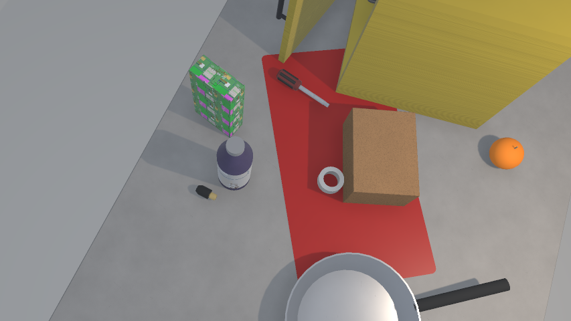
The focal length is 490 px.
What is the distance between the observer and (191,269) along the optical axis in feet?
2.879

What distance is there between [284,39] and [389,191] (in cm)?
35.4

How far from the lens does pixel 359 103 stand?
1019mm

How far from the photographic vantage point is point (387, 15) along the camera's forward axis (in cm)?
75.4

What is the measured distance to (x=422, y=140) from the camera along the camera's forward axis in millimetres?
1009

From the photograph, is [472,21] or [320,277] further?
[320,277]

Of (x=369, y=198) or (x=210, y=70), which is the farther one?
(x=369, y=198)

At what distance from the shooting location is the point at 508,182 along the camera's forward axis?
39.39 inches

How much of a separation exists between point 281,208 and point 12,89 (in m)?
1.222

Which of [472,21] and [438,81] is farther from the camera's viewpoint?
[438,81]

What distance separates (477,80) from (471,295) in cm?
38.0

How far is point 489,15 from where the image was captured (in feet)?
2.390

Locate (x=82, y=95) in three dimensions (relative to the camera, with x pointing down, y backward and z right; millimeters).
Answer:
(-223, -1679, -700)

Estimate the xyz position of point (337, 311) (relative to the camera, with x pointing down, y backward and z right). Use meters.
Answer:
(0.274, -0.878, 0.093)

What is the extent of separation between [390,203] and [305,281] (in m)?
0.227

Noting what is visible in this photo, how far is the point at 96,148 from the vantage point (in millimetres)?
1628

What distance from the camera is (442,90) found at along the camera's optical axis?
3.015 feet
